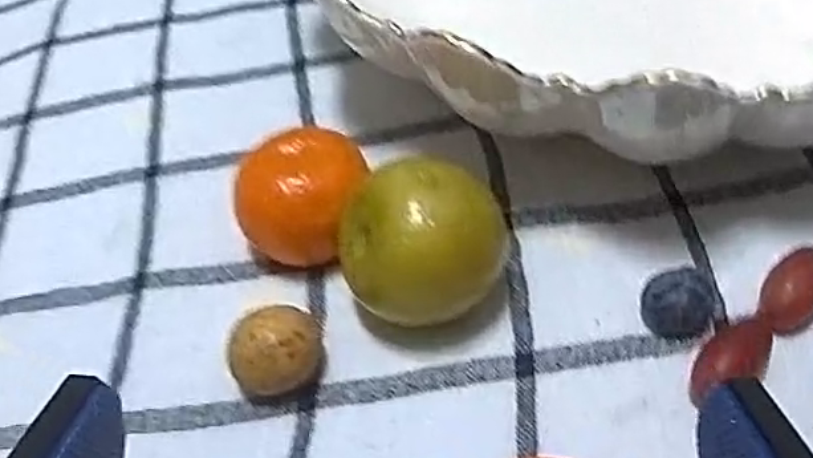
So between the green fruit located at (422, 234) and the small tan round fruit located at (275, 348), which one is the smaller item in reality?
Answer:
small tan round fruit
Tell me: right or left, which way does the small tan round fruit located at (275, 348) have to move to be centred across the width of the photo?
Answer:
right
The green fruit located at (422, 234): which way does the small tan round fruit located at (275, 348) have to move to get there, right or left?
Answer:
right
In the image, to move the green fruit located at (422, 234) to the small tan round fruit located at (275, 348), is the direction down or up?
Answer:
down
